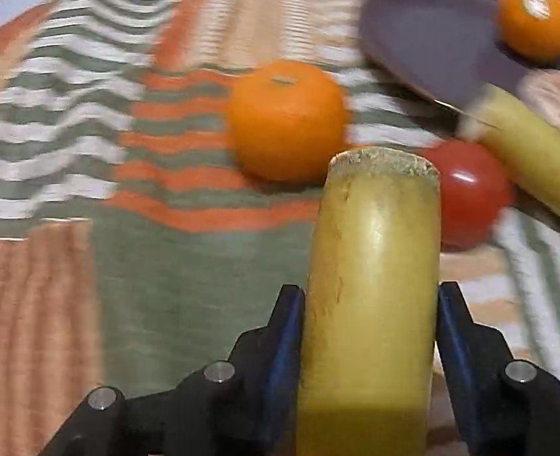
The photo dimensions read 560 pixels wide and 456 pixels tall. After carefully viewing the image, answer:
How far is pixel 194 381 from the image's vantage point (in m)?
0.08

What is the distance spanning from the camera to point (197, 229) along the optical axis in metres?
0.19

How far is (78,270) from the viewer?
0.17 m

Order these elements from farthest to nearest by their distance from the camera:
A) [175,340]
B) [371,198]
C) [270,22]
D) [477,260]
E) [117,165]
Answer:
1. [270,22]
2. [117,165]
3. [477,260]
4. [175,340]
5. [371,198]

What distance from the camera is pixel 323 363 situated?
10.0cm

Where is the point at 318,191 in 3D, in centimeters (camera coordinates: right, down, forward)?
(1.9, -1.8, 20.1)

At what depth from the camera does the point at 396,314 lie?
0.322 feet

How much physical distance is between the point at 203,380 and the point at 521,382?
65 mm

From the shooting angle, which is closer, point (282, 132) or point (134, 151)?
point (282, 132)

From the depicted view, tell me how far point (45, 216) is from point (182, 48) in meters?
0.14

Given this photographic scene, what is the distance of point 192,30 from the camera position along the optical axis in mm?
265

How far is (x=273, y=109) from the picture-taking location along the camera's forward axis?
0.586 feet

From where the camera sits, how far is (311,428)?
97 mm

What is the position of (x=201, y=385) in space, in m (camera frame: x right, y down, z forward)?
(-0.017, 0.032, 0.079)

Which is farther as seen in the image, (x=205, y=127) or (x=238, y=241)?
(x=205, y=127)

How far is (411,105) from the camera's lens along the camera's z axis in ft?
0.75

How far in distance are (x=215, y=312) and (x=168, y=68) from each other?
0.545 ft

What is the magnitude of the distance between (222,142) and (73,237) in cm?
9.6

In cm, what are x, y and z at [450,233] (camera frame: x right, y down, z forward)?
(7.4, 0.3, 16.6)

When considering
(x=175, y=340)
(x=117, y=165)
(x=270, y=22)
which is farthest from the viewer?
(x=270, y=22)

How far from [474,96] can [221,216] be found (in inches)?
6.77

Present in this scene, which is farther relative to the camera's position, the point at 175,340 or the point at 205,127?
the point at 205,127
